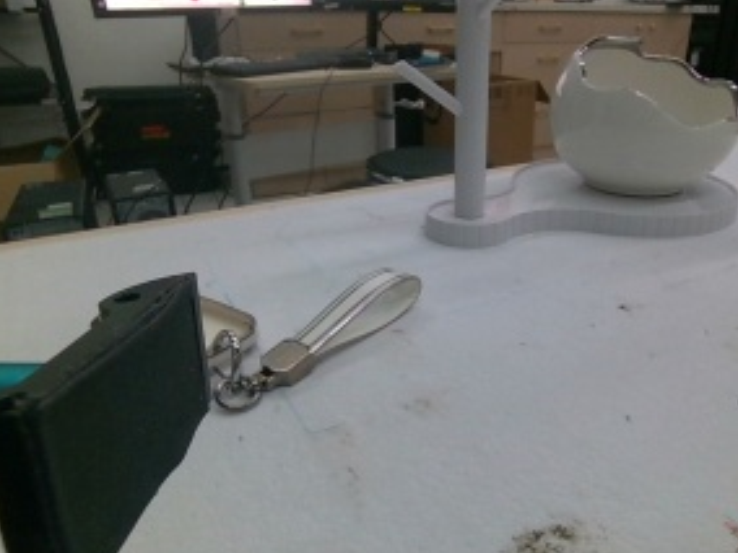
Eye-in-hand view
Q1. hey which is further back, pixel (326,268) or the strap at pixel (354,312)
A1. Pixel (326,268)

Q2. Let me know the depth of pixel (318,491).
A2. Roughly 0.176 m

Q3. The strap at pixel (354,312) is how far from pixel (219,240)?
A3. Roughly 0.161 m

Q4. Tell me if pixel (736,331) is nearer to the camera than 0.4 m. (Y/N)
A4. Y

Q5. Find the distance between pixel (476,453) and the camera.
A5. Roughly 0.187 m

